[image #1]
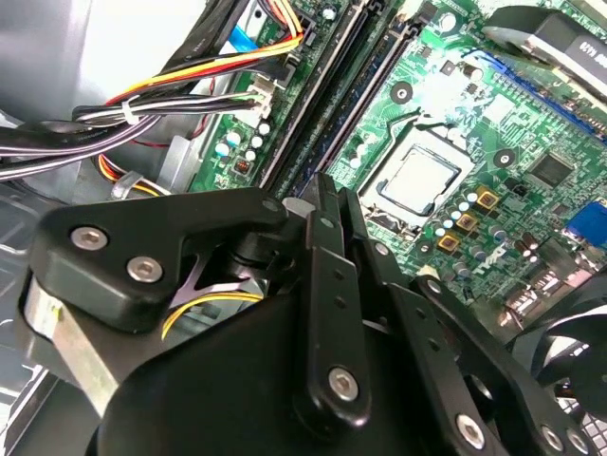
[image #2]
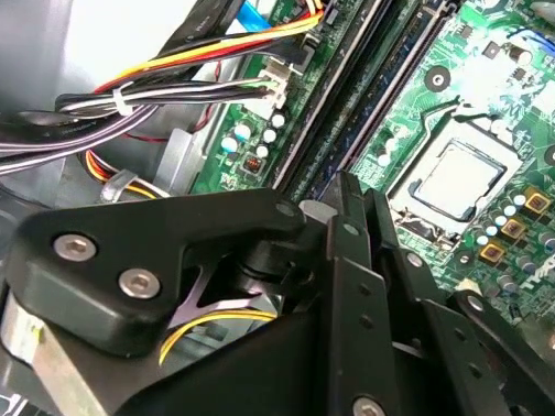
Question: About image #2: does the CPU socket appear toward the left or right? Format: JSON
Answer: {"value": "right"}

